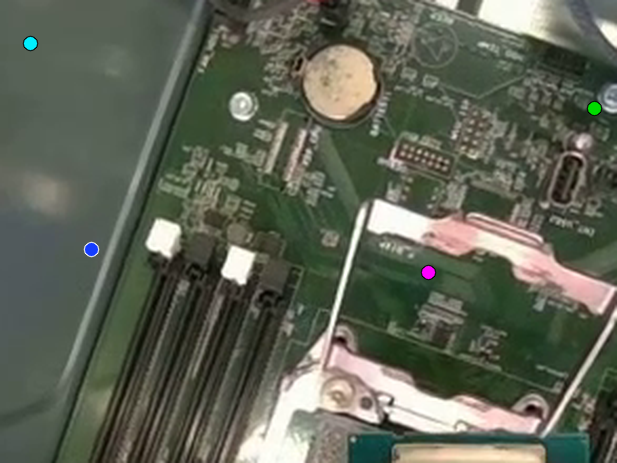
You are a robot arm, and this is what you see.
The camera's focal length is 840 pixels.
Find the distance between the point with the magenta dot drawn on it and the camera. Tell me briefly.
It's about 225 millimetres away.
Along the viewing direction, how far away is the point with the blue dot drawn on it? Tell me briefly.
Roughly 220 millimetres from the viewpoint.
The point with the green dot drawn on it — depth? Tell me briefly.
Maybe 219 millimetres.
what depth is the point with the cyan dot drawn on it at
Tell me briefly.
159 millimetres or so.
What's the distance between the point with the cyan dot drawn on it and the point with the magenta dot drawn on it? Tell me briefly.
Around 115 millimetres, point to point.
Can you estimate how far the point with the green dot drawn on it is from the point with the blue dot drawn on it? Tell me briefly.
I get 137 millimetres.
